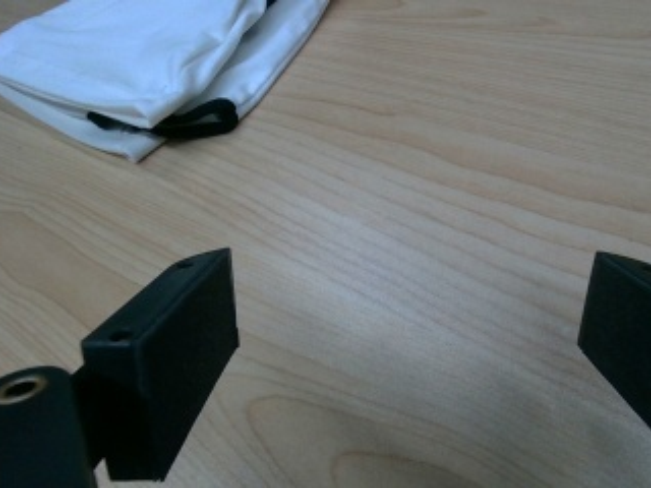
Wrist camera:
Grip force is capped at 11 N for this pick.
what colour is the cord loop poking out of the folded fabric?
The cord loop is black.
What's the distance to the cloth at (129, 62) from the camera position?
0.239 meters
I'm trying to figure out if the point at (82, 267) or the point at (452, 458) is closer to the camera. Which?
the point at (452, 458)
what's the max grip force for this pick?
The grip force is capped at 11 N.
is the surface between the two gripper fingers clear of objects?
Yes, there's nothing lying between the fingers.
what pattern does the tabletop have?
It has a wood grain pattern with wavy lines.
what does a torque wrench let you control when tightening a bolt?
It lets you tighten the bolt to a set torque.
